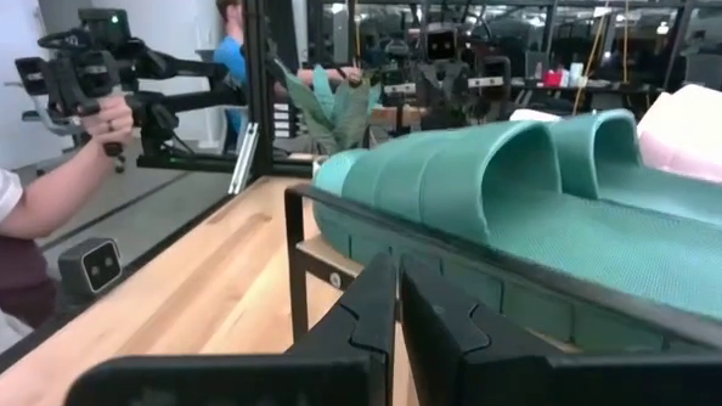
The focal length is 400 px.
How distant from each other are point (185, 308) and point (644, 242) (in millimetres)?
386

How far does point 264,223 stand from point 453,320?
21.59 inches

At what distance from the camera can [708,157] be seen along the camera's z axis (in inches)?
9.73

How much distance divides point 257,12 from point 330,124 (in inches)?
11.67

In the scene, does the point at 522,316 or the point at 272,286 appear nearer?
the point at 522,316

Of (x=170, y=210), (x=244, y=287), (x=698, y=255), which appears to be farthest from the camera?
(x=170, y=210)

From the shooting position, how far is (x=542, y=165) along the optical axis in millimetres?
213

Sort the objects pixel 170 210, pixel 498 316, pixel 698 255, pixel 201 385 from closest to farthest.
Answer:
pixel 201 385, pixel 498 316, pixel 698 255, pixel 170 210

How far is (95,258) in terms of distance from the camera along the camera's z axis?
399mm

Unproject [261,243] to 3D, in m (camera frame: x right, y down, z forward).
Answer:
(-0.132, 0.054, 0.534)

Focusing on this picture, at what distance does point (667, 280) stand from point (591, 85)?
4.991 m

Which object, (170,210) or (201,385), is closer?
(201,385)

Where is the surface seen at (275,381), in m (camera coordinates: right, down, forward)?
(-0.008, 0.016, 0.035)

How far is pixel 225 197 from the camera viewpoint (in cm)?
69.1

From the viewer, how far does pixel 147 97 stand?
80.6cm

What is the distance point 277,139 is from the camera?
853 mm

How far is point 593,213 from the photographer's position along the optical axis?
0.195 meters

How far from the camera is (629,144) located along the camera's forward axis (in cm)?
26.3

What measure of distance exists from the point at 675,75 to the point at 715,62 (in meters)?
0.319

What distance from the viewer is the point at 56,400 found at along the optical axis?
0.292 meters

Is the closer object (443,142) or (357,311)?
(357,311)

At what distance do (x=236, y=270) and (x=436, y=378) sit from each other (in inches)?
16.83

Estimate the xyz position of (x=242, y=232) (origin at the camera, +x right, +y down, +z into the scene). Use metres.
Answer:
(-0.166, 0.042, 0.561)
